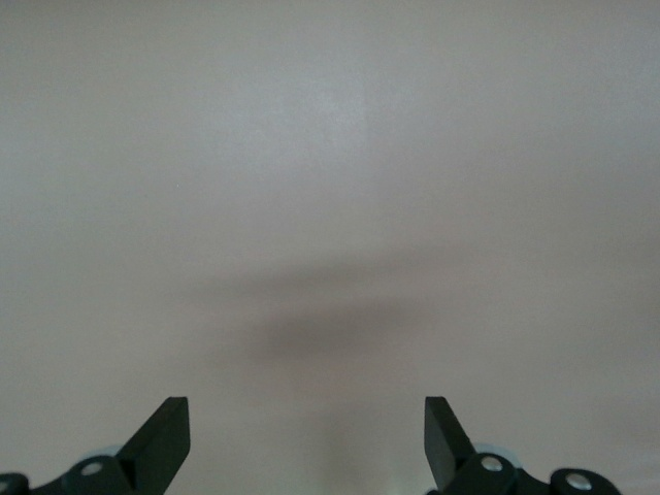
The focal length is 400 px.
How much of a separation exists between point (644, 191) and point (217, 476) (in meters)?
0.78

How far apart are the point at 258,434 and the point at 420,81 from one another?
573 millimetres

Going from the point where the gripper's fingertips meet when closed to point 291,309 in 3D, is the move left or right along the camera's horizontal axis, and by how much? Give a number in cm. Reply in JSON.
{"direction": "left", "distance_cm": 5.1}

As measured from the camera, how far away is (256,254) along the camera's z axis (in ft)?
1.88

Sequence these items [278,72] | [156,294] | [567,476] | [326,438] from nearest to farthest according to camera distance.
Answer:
[567,476] → [278,72] → [156,294] → [326,438]

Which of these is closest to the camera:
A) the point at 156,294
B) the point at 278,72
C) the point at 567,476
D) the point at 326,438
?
the point at 567,476

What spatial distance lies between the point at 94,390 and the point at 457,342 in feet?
1.82

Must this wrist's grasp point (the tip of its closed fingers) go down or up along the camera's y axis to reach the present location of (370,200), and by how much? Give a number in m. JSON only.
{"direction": "up", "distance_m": 0.135}

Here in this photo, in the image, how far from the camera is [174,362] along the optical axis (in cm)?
59.8

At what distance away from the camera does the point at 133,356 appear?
23.43 inches

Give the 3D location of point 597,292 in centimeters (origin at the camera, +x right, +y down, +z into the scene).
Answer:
(39.7, 6.1, 59.6)

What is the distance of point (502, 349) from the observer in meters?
0.61

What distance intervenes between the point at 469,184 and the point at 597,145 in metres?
0.19

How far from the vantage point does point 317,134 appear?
54.5cm

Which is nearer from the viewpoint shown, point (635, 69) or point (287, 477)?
point (635, 69)

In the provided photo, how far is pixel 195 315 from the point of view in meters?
0.59

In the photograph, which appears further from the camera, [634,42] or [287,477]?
[287,477]

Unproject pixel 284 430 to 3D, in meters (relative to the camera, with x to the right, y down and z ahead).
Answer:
(-0.077, 0.279, 0.623)

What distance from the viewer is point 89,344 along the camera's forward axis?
0.59 meters

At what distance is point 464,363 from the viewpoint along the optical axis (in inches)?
24.03

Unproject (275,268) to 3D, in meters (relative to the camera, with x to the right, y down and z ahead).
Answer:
(-0.083, 0.024, 0.577)

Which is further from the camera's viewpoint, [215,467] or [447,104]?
[215,467]

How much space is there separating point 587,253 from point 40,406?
2.802 ft

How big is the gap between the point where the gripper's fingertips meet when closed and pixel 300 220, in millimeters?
417

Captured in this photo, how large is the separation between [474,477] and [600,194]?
0.60 metres

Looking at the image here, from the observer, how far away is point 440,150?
21.75 inches

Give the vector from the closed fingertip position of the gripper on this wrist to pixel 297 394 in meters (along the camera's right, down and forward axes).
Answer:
(-0.044, 0.157, 0.449)
